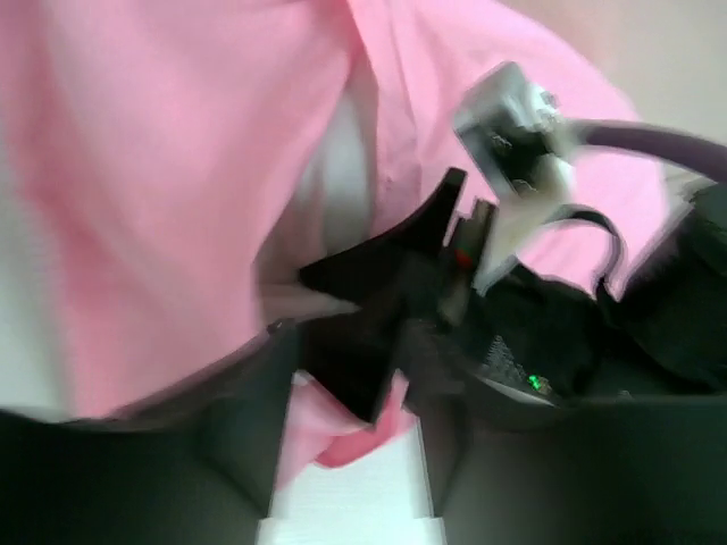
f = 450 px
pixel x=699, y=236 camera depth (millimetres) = 137
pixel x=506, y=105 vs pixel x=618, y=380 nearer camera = pixel x=506, y=105
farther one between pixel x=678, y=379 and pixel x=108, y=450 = pixel x=678, y=379
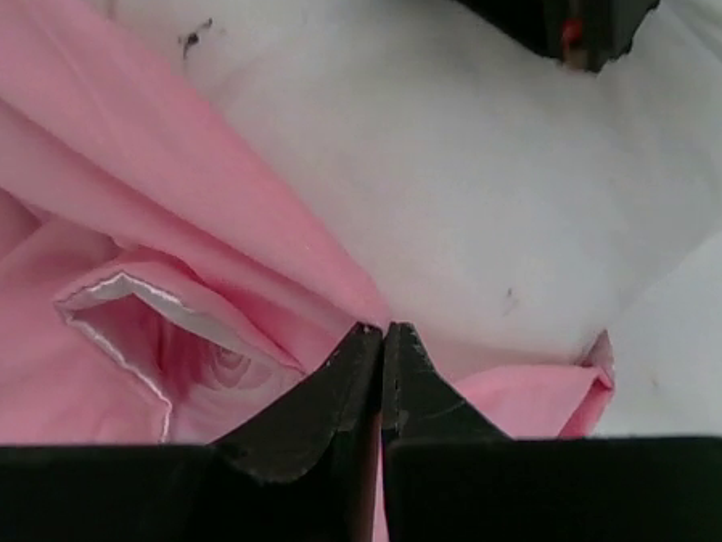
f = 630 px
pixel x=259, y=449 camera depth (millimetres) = 77
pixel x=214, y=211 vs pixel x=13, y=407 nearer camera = pixel x=214, y=211
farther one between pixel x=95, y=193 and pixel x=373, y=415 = pixel x=95, y=193
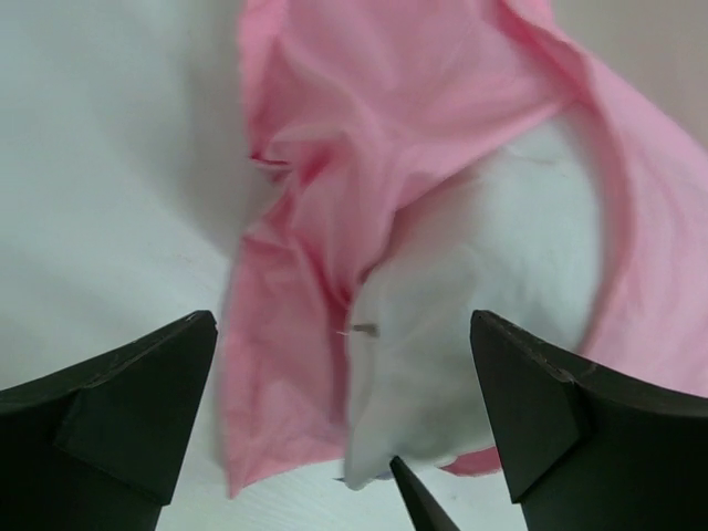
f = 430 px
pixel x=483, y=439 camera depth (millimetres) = 231
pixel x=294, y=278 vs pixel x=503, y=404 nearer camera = pixel x=503, y=404
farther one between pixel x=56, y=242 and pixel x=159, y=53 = pixel x=159, y=53
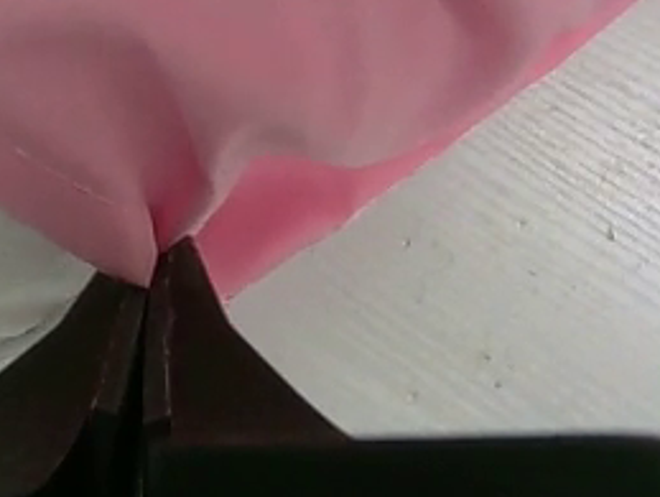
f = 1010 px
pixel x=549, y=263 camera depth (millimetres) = 259
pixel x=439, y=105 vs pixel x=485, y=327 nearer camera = pixel x=439, y=105
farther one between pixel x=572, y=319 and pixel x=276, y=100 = pixel x=572, y=319
